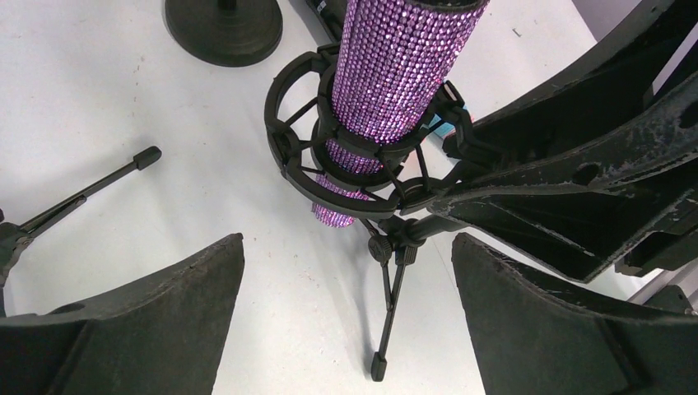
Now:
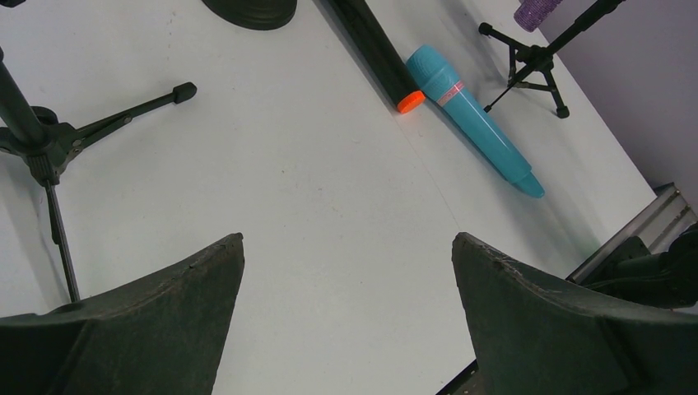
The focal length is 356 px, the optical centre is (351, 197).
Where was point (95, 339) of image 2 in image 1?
on the gripper
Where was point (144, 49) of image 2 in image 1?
[107, 107]
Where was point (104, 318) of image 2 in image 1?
on the gripper
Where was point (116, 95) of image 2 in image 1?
[76, 165]
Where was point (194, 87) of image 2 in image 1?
[158, 151]
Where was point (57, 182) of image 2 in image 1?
[1, 286]
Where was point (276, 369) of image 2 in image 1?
out of view
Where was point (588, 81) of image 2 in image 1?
hidden
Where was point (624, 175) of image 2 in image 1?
hidden
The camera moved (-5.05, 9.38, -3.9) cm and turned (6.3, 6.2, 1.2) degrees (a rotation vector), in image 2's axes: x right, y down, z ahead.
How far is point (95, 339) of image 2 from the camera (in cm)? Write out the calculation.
In image 1: it moves with the camera, so can't triangulate
Depth ≈ 6.3 cm
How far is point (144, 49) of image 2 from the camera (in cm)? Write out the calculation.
In image 1: (107, 107)
Lens distortion: small
With the camera's turn undone = (107, 107) rotated by (-6.3, -6.2, -1.2) degrees = (50, 148)
Parallax in y = 148 - 49 = 99 px
Pixels from centre = 148 - 197 = -49 px
Depth = (focal length * move down - pixels from centre * move ahead) / parallax = (356 * 9.38 - (-49) * (-3.9)) / 99 = (3339.28 - 191.1) / 99 = 3148.18 / 99 = 31.8 cm
